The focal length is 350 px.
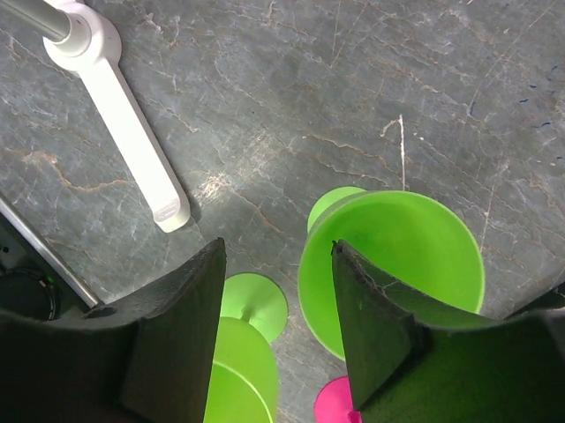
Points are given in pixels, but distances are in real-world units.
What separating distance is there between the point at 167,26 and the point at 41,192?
0.663 feet

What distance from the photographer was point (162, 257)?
0.33 meters

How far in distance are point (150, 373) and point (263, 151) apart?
0.27 m

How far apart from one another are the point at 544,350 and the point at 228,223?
30.1 cm

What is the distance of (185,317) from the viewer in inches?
3.26

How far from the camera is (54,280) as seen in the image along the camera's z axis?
0.34m

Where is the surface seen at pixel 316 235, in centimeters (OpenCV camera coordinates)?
(1.6, 1.1, 15.8)

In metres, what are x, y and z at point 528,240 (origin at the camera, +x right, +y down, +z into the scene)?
(0.220, 0.025, 0.305)

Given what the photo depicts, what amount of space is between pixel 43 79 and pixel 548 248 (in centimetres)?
49.2

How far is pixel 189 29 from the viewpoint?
0.31 m

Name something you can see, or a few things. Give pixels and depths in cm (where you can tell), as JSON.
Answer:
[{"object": "veined grey table", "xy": [265, 88], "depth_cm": 30.9}, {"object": "glossy green glass", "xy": [398, 256]}]

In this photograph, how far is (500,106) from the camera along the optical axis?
29.6 centimetres

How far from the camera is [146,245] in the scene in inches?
13.13

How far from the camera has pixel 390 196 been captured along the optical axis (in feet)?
0.53

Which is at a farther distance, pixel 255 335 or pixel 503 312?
pixel 503 312

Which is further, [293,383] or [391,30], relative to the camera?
[293,383]

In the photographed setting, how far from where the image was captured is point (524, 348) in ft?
0.12

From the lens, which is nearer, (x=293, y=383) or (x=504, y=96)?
(x=504, y=96)
